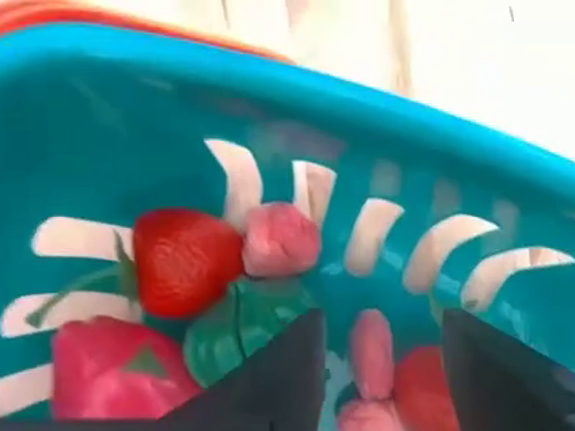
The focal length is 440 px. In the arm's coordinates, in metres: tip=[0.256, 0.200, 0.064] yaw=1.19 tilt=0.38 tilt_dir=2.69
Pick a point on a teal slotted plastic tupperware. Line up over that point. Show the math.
Teal slotted plastic tupperware: at (8, 239)
Spot straight below the gripper: (367, 292)
Offset right in the image: about -0.107 m
Offset up in the image: about 0.021 m
Image right, in the arm's axes = (cos(yaw), sin(yaw)) = (cos(1.19), sin(1.19)) = (0.372, 0.928)
Image up, in the arm's axes = (-sin(yaw), cos(yaw)) = (-0.928, 0.372)
Move = offset right * image right + offset up * image up = -0.107 * (0.372, 0.928) + 0.021 * (-0.928, 0.372) = (-0.059, -0.091) m
Target = tip + move = (0.256, 0.200) + (-0.059, -0.091) = (0.197, 0.109) m
Distance to move = sqrt((-0.059)^2 + (-0.091)^2) = 0.108 m
Already lined up (within 0.02 m)? 0.108 >= 0.02, so no
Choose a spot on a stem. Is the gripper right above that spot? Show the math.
Stem: at (105, 273)
Spot straight below the gripper: (367, 292)
Offset right in the image: about -0.096 m
Offset up in the image: about 0.009 m
Image right, in the arm's axes = (cos(yaw), sin(yaw)) = (cos(1.19), sin(1.19)) = (0.372, 0.928)
Image up, in the arm's axes = (-sin(yaw), cos(yaw)) = (-0.928, 0.372)
Move = offset right * image right + offset up * image up = -0.096 * (0.372, 0.928) + 0.009 * (-0.928, 0.372) = (-0.044, -0.086) m
Target = tip + move = (0.256, 0.200) + (-0.044, -0.086) = (0.212, 0.114) m
Distance to move = sqrt((-0.044)^2 + (-0.086)^2) = 0.097 m
Lined up (within 0.02 m)? 0.097 >= 0.02, so no
